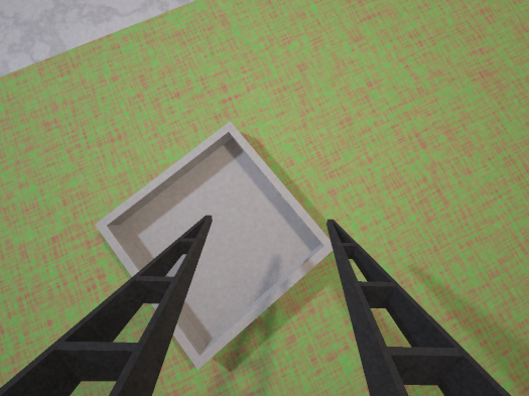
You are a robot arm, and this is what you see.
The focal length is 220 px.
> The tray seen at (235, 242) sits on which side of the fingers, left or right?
Left
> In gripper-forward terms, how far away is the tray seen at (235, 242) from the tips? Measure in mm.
36 mm
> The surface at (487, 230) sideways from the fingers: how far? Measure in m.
Right by 0.190 m
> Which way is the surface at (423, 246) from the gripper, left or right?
Right
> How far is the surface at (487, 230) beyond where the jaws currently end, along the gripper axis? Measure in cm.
4.5 cm
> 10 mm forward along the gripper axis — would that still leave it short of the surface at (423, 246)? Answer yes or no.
Yes
